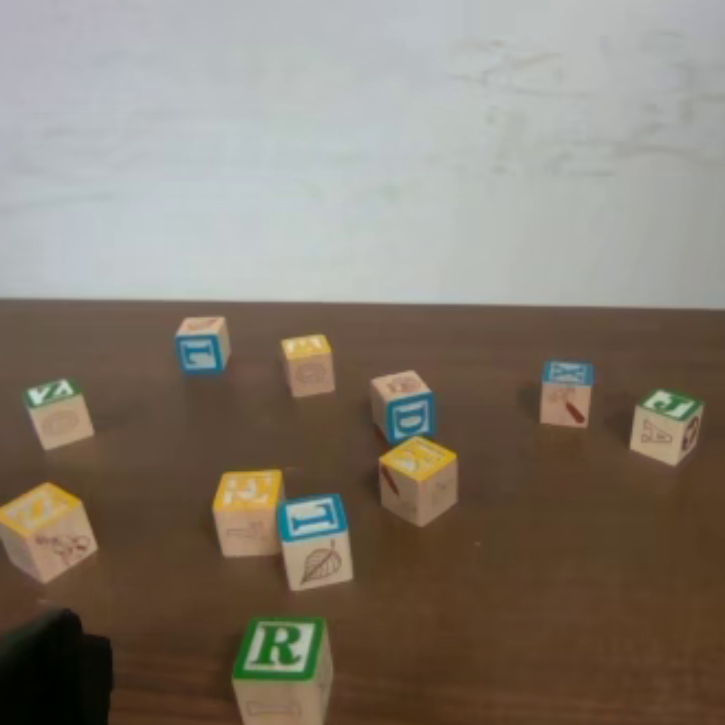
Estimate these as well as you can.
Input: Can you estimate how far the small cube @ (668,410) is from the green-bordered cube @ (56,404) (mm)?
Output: 367 mm.
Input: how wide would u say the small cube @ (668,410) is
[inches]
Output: 1.4 in.
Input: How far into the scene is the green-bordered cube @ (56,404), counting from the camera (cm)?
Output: 43.4 cm.
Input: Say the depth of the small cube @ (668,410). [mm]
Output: 413 mm.
